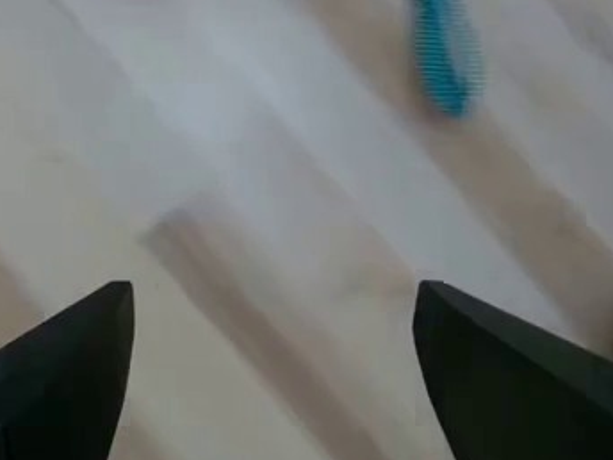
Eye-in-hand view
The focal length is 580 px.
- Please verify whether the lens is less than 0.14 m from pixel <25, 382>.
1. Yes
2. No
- 1
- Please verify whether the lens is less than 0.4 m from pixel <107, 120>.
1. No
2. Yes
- 2
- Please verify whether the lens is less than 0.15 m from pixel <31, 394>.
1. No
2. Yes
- 2
